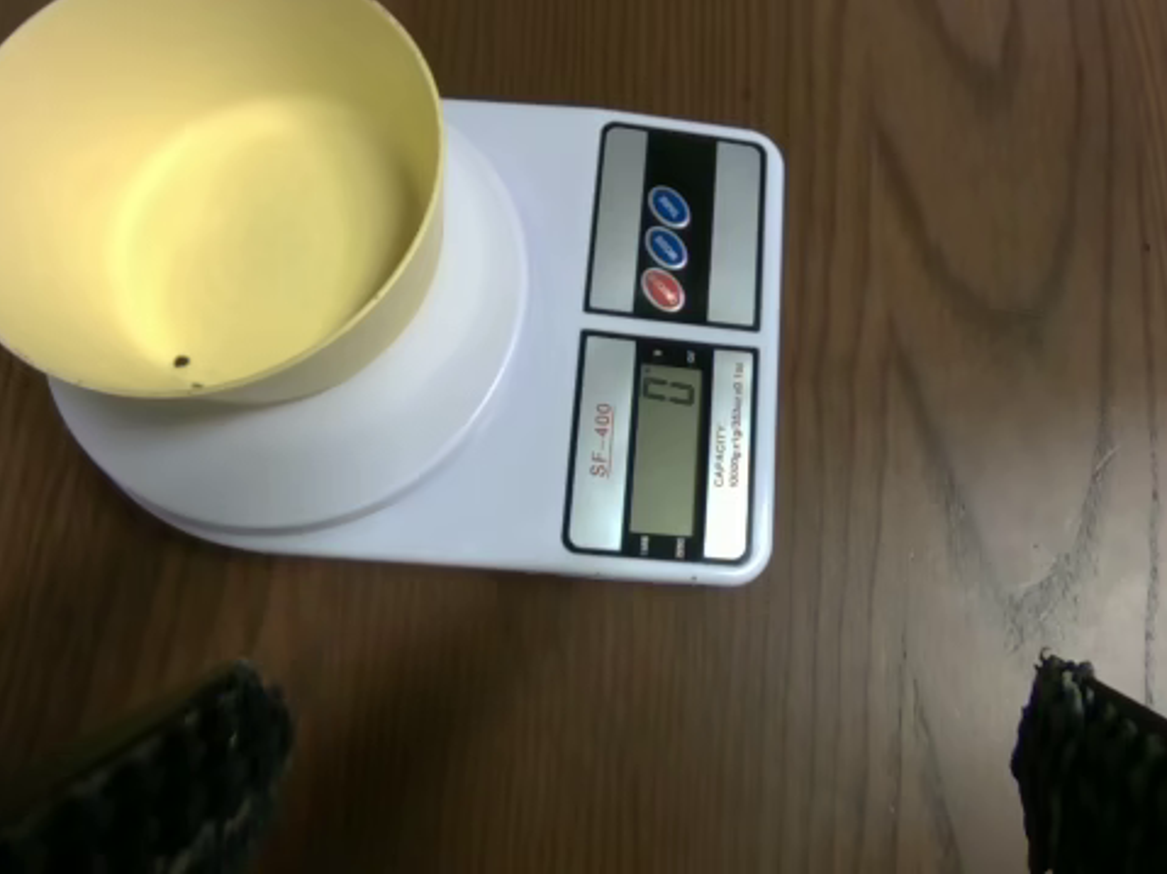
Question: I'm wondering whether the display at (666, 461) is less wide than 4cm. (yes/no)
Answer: yes

